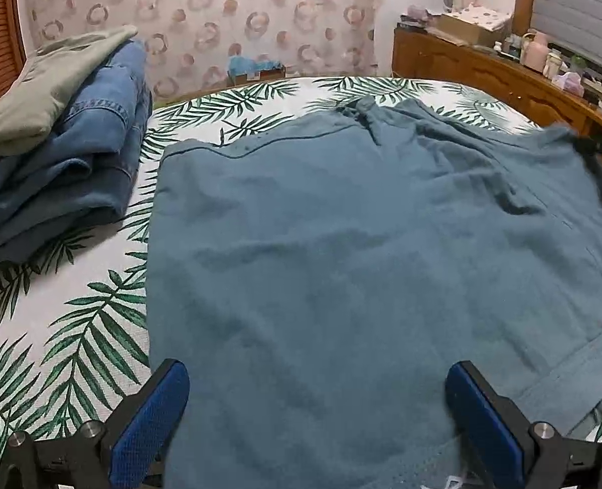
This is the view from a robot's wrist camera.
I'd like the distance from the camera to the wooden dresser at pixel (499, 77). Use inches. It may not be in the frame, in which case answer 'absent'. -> 47.4
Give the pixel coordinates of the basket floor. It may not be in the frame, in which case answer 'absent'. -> absent
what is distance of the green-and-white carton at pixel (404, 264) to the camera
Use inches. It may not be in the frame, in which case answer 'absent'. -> absent
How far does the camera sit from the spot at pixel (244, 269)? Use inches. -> 5.6
